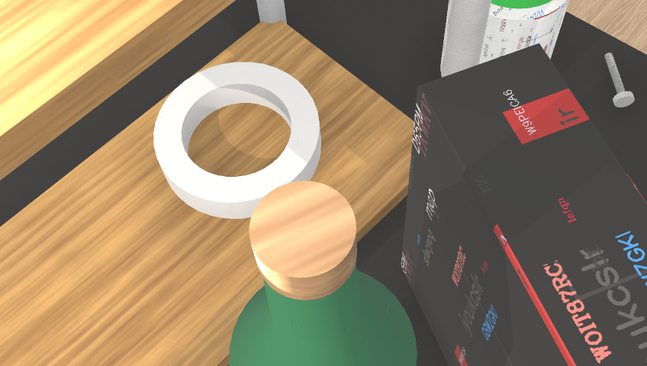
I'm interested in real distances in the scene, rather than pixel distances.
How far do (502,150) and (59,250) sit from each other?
12.91 inches

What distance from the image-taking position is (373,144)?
570 mm

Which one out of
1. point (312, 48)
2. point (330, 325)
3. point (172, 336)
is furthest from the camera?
point (312, 48)

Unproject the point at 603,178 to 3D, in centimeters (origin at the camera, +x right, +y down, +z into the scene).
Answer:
(11.6, -0.2, 33.4)

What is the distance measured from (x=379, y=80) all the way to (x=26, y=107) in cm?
40.1

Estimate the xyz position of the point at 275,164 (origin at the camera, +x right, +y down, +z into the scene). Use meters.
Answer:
(-0.032, -0.012, 0.538)

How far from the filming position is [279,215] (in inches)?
8.95

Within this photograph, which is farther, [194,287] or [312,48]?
[312,48]

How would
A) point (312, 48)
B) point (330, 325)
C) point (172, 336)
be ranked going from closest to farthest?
1. point (330, 325)
2. point (172, 336)
3. point (312, 48)

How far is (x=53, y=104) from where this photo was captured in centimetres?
24.5

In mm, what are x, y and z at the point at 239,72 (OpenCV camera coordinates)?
(-60, -79, 576)

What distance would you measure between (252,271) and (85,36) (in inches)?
11.58

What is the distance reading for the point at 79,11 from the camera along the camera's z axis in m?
0.26

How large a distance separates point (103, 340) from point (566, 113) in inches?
12.58

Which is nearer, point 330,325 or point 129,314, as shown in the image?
point 330,325

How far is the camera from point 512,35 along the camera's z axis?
0.52 metres

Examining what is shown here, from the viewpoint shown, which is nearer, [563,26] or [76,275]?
[76,275]

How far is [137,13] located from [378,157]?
324 millimetres

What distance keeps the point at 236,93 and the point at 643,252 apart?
1.109 ft

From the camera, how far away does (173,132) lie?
0.55 m

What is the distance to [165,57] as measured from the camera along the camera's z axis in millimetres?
637

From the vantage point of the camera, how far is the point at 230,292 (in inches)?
20.52

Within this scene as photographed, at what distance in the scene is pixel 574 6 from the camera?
160.7cm
